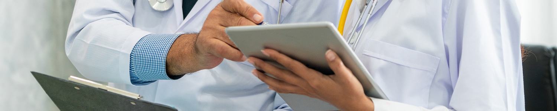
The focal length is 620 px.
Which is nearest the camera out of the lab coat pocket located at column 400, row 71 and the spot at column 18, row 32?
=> lab coat pocket located at column 400, row 71
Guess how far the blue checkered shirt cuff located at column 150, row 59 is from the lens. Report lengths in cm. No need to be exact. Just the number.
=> 114
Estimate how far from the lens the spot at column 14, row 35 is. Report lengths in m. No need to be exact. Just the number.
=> 1.55
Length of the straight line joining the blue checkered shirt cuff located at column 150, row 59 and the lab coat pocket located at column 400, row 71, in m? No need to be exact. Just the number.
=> 0.46
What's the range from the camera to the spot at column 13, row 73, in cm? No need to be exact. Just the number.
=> 155
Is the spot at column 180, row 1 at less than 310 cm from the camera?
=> Yes
